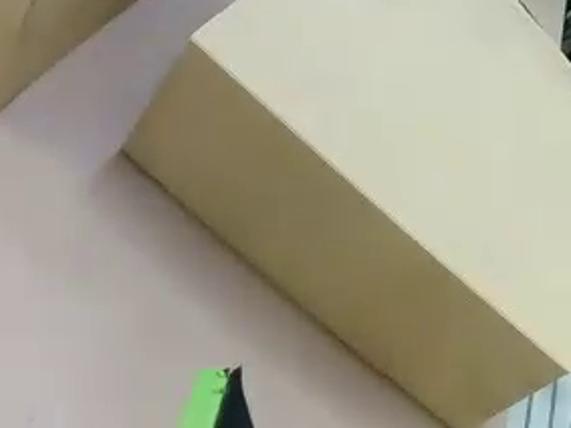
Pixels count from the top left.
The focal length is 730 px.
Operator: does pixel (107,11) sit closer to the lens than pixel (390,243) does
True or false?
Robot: False.
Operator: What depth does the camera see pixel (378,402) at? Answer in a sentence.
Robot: The depth is 37.5 cm.
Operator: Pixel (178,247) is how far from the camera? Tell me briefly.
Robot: Roughly 36.4 cm.
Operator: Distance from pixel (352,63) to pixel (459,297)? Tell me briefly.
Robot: Around 12.9 cm.
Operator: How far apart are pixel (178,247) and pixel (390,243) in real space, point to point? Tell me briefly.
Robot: About 10.6 cm.
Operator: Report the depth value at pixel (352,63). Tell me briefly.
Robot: Around 36.5 cm.
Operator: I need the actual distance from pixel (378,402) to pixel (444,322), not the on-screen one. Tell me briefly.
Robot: Looks like 6.2 cm.
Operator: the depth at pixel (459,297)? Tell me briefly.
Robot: Looks like 33.3 cm.
